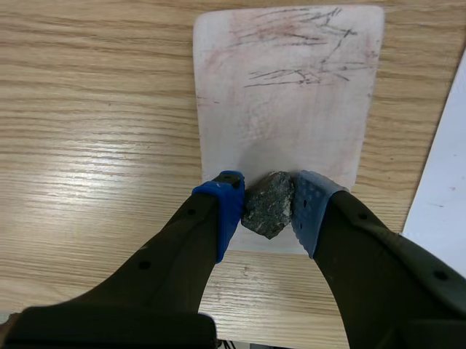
1. To move the dark grey mineral near column 269, row 206 onto the spot where the white streak plate near column 291, row 123 is, which way and how far in camera left/right, up/down and forward/back?
right by 0.2 in / up by 1.3 in / back by 0.9 in
2. Is the 2 in opening of the gripper wide enough for the dark grey mineral near column 269, row 206?
yes
